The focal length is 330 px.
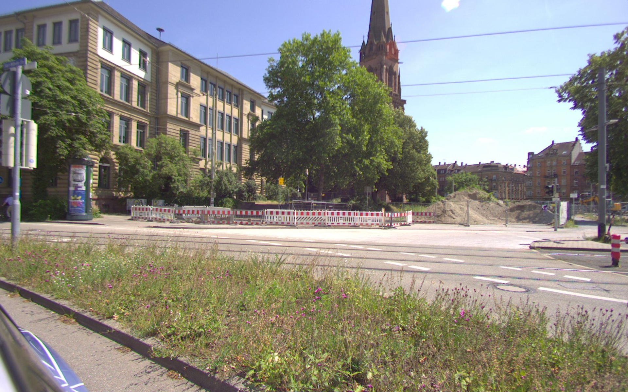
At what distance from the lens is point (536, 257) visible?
9.59 m

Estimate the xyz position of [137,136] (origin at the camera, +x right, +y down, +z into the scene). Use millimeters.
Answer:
(-21692, -7191, 41366)

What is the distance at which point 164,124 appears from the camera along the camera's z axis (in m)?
38.9

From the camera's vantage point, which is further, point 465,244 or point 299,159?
point 299,159

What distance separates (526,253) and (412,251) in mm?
3477

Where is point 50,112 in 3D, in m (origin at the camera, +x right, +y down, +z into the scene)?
(-16.91, -5.25, 21.31)

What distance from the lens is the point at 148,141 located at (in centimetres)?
3321

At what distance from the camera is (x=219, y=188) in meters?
29.6

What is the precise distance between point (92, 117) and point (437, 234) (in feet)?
86.5

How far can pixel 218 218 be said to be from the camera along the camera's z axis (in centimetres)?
2667

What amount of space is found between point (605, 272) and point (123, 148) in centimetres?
3613

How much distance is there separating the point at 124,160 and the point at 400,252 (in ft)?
103

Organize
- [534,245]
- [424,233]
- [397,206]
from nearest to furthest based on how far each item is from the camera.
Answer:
[534,245] → [424,233] → [397,206]

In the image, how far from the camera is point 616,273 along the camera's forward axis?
24.4ft

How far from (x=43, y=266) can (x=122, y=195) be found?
32.4 metres

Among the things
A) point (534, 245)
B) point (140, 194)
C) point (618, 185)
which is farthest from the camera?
point (618, 185)

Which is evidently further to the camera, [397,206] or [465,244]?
[397,206]

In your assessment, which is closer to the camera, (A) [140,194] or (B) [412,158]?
(A) [140,194]

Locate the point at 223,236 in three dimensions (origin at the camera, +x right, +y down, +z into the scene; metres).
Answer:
(-3.90, 1.85, 14.92)

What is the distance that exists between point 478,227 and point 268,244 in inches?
751

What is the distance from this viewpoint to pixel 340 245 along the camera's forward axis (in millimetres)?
11756

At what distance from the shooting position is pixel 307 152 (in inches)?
1372

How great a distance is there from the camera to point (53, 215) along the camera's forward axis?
23.7 metres
